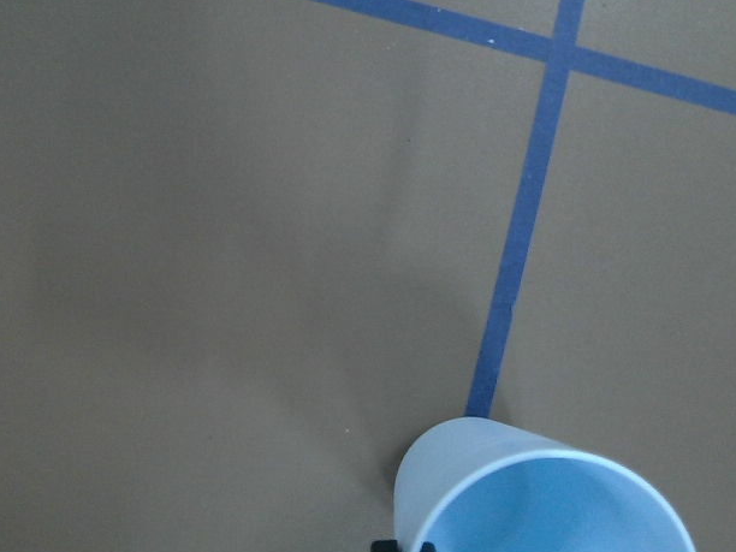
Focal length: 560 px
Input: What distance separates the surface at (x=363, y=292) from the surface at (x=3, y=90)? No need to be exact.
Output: approx. 15 centimetres
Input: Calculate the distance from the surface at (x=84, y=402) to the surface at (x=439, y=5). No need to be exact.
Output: approx. 20 centimetres
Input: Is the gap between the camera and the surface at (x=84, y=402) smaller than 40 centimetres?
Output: yep
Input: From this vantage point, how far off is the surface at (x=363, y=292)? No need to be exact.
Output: approx. 22 centimetres
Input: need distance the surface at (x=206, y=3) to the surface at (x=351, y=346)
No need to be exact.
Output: approx. 14 centimetres
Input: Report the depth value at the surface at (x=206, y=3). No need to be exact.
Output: approx. 21 centimetres
